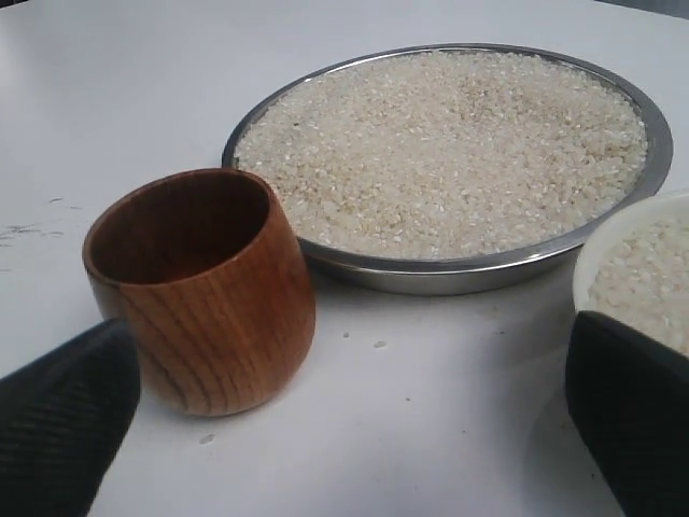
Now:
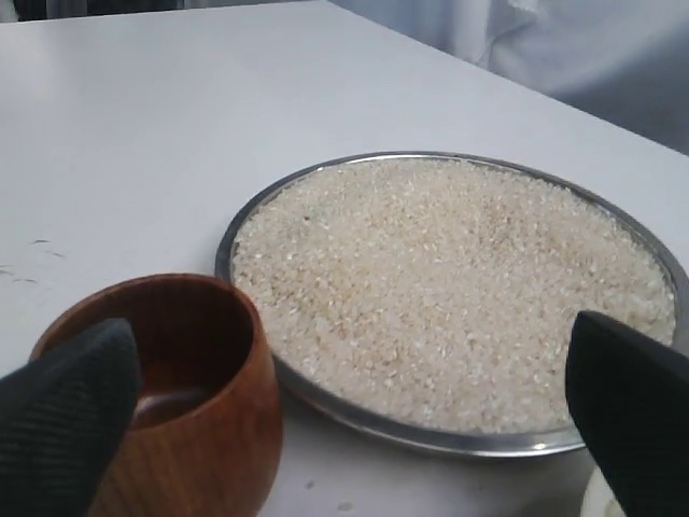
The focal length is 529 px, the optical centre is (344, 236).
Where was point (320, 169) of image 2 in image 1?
[300, 83]
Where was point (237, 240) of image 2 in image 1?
[236, 156]
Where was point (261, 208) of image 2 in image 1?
[251, 126]
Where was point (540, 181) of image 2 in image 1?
[511, 54]
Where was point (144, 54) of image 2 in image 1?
[106, 22]
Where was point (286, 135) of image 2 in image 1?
[262, 68]
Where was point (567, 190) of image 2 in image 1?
[537, 56]
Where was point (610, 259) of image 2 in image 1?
[584, 105]
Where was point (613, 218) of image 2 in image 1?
[582, 71]
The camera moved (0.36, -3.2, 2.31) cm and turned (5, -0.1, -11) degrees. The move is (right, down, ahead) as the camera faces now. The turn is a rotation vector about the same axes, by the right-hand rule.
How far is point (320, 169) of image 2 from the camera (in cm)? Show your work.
Match in image 1: (300, 83)
Lens distortion: small
Without the rotation = (300, 83) rotated by (-5, 0.1, 11) degrees = (327, 126)
Parallax in y = 126 - 169 = -43 px
Pixels from centre = 126 - 236 = -110 px
Depth = (focal length · move down - pixels from centre · move ahead) / parallax = (529 · (-3.2) - (-110) · 2.31) / (-43) = (-1692.8 - (-254.1)) / (-43) = -1438.7 / (-43) = 33.5 cm
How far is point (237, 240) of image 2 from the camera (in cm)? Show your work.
Match in image 1: (236, 156)
Lens distortion: small
Without the rotation = (236, 156) rotated by (-5, 0.1, 11) degrees = (251, 184)
Parallax in y = 184 - 240 = -56 px
Pixels from centre = 184 - 236 = -52 px
Depth = (focal length · move down - pixels from centre · move ahead) / parallax = (529 · (-3.2) - (-52) · 2.31) / (-56) = (-1692.8 - (-120.12)) / (-56) = -1572.68 / (-56) = 28.1 cm
